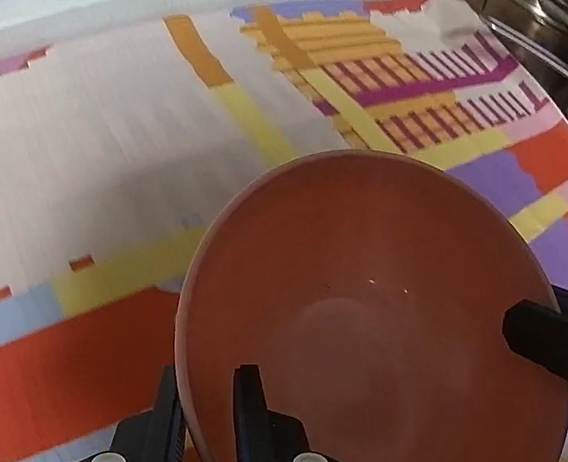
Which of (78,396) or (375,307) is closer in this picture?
(375,307)

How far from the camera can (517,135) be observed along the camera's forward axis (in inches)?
16.48

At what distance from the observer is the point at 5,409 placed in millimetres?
171

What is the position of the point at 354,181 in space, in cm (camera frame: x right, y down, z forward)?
(2.4, -1.7, 15.3)

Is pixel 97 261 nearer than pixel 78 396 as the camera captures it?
No

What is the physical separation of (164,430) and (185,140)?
9.51 inches

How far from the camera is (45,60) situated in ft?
0.986

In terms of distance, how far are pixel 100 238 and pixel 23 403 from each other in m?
0.102

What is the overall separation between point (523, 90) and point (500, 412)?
18.13 inches

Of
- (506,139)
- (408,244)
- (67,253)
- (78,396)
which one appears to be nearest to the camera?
(408,244)

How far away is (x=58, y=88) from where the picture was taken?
0.292 meters

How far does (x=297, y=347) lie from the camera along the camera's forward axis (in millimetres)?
150

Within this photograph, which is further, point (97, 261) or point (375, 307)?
point (97, 261)

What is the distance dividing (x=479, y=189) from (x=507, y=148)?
0.092m

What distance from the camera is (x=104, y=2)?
31.9 cm

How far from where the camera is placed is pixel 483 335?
0.155 meters

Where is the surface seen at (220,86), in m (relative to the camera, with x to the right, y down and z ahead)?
(-0.047, -0.113, 0.337)

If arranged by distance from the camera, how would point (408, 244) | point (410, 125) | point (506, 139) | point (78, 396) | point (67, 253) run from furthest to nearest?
point (506, 139)
point (410, 125)
point (67, 253)
point (78, 396)
point (408, 244)

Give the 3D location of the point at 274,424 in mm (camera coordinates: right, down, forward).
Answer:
(-1, 40, 87)

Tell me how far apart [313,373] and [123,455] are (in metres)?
0.087

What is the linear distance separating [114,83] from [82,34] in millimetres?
66

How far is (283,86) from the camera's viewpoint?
0.356 metres

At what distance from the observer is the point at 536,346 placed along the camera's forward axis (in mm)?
129
